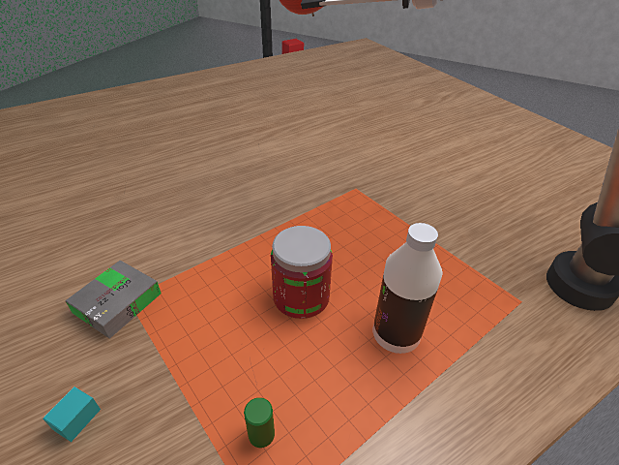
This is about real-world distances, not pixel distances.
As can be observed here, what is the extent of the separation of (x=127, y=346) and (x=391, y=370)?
0.33 metres

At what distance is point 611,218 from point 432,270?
0.25 m

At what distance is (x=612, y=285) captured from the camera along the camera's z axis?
567 mm

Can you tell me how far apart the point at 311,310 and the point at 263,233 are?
19.0 centimetres

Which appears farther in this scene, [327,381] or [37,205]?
[37,205]

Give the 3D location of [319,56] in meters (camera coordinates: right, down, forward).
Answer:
(0.032, -0.558, 1.318)

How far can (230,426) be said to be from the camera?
1.479ft

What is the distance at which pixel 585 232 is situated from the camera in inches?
21.36

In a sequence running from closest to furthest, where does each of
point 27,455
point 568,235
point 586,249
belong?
point 27,455, point 586,249, point 568,235

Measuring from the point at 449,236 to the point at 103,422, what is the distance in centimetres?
55.2

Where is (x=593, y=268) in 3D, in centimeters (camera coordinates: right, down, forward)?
(37.0, 4.7, 54.1)

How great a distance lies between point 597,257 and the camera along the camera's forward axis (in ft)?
1.73

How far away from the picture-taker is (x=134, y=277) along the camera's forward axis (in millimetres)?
572

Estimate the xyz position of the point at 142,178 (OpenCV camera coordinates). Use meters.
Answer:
(-0.322, -0.104, 0.800)

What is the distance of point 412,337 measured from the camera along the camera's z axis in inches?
19.73

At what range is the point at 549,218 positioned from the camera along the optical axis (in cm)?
72.8

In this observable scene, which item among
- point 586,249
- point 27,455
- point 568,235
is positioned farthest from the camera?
point 568,235

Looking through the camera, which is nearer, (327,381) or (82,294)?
(327,381)

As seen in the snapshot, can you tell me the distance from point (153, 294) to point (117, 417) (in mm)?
165

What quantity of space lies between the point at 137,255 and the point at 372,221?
0.39 meters

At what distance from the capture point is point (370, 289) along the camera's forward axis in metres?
0.60

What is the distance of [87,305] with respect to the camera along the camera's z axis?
53.5 cm
